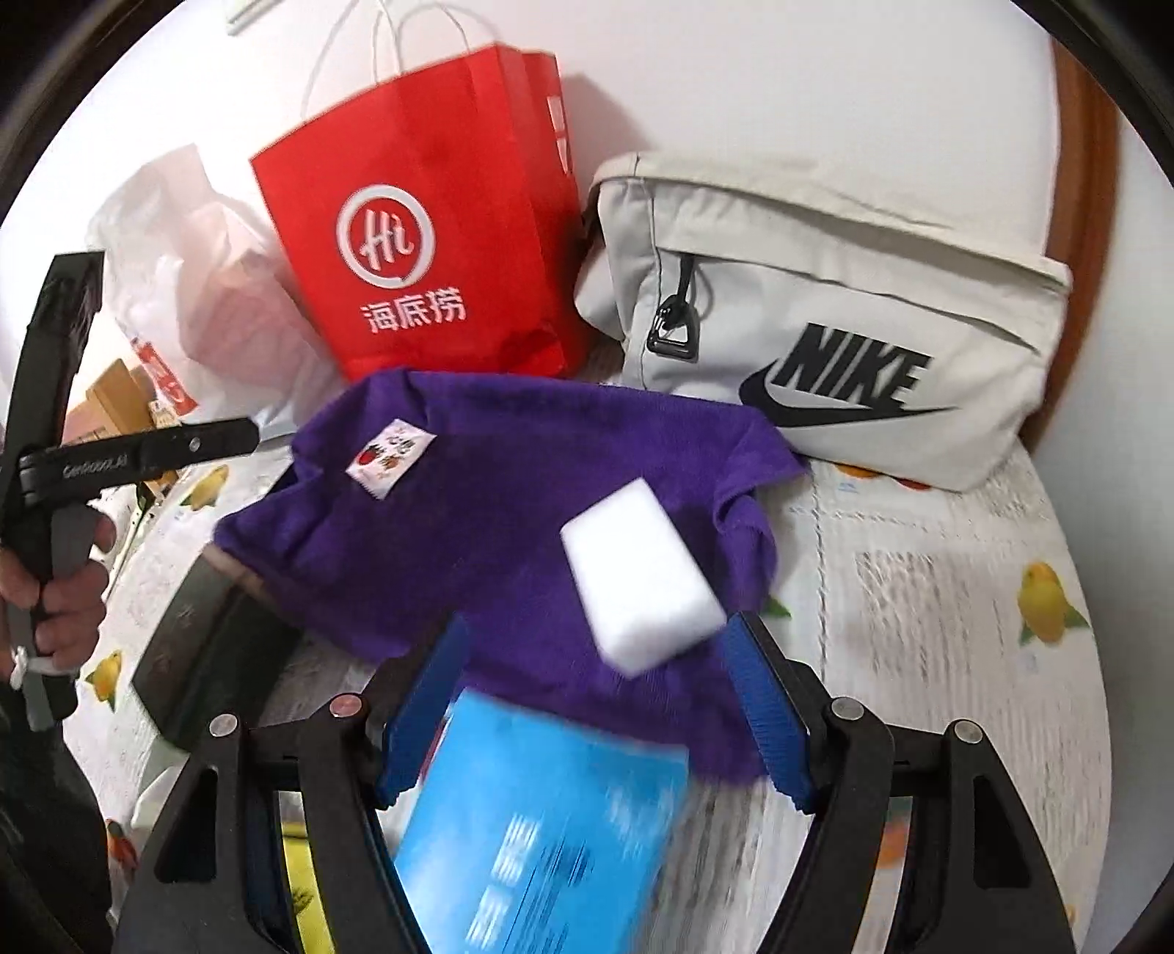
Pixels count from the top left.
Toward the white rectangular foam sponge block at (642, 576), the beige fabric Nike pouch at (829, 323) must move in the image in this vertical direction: down.
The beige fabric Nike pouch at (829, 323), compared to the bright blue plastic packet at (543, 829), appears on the right side in the image.
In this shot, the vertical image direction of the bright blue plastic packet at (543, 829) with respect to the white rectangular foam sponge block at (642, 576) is down.
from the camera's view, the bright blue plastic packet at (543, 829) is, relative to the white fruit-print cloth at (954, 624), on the left.
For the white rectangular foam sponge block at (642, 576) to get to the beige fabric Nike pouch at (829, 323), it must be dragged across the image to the right.
